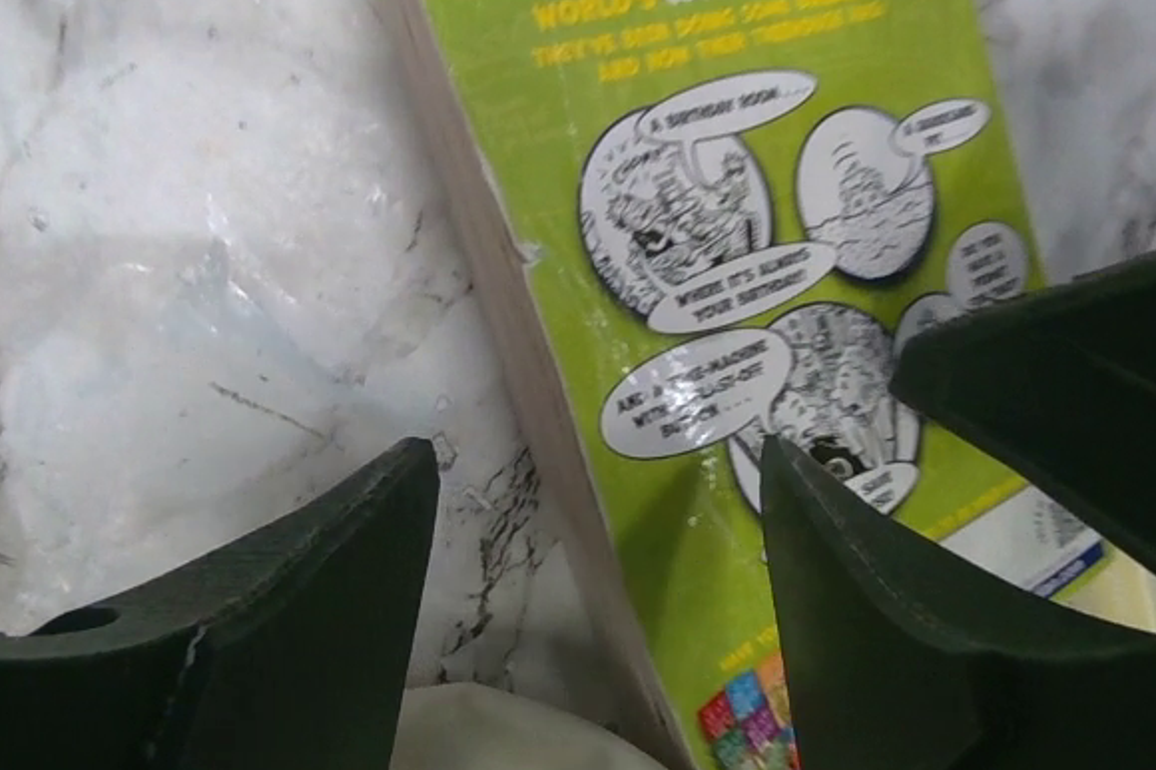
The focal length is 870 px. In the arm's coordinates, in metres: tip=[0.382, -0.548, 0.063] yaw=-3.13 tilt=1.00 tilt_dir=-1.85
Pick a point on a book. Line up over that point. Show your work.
Book: at (684, 28)
Going straight down, the gripper lands at: (585, 455)
Offset right in the image ≈ 0.020 m
Offset up in the image ≈ 0.081 m
Image right, in the arm's axes = (cos(yaw), sin(yaw)) = (cos(-3.13), sin(-3.13)) = (-1.000, -0.012)
Image up, in the arm's axes = (-sin(yaw), cos(yaw)) = (0.012, -1.000)
Move = offset right × image right + offset up × image up = 0.020 × (-1.000, -0.012) + 0.081 × (0.012, -1.000) = (-0.019, -0.081) m
Goal = tip + move = (0.382, -0.548) + (-0.019, -0.081) = (0.363, -0.629) m
Length of the move = √((-0.019)² + (-0.081)²) = 0.083 m
Already lined up (within 0.02 m)? 0.083 ≥ 0.02, so no
